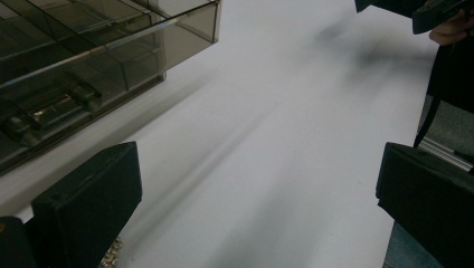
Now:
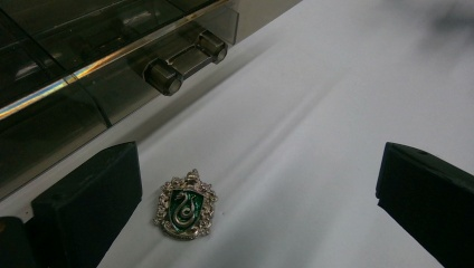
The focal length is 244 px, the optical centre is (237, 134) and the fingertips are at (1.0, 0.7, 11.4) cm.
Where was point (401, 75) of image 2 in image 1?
[329, 106]
